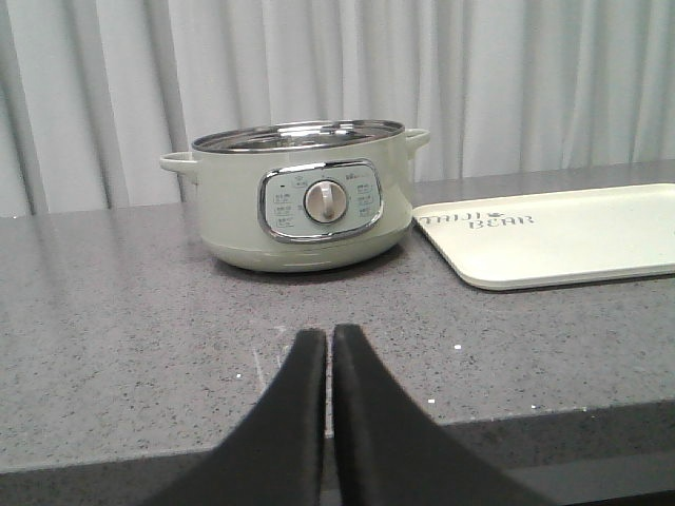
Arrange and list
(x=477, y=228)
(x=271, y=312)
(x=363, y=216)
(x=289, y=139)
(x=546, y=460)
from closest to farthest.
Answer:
(x=546, y=460), (x=271, y=312), (x=363, y=216), (x=477, y=228), (x=289, y=139)

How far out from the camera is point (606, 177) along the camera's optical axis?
85.1 centimetres

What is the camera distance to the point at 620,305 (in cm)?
42.7

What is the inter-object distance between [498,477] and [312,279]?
0.464 m

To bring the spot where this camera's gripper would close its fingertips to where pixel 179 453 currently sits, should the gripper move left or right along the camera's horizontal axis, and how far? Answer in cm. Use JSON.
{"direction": "left", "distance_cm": 8.4}

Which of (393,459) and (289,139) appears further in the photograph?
(289,139)

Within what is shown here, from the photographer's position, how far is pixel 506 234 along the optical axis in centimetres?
59.8

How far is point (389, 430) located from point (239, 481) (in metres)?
0.023

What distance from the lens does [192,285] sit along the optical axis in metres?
0.540

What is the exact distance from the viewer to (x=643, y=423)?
0.315 m

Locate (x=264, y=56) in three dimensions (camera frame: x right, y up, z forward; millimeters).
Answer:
(-100, 282, 850)

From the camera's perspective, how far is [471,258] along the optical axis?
0.534m

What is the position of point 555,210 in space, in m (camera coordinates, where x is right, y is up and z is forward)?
(0.295, 0.025, 0.675)

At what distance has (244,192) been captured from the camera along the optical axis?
1.624 feet

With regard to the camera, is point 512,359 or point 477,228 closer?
point 512,359

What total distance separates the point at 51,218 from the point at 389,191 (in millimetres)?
619

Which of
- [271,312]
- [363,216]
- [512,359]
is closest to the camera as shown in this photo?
[512,359]

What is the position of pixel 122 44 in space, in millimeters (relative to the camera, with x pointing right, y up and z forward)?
(-321, 292, 830)

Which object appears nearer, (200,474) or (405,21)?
(200,474)

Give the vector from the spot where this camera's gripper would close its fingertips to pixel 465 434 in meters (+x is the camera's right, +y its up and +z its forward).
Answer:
(0.082, -0.091, 0.188)

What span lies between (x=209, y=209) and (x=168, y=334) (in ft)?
0.477

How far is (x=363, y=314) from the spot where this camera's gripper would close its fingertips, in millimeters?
329

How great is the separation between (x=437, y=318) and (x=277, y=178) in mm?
187

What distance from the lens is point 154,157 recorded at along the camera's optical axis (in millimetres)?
886

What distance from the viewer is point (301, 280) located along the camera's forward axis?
52.5 centimetres

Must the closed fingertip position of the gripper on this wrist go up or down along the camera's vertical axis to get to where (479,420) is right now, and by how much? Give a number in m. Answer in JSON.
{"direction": "down", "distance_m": 0.082}

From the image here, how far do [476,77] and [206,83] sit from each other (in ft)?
1.473
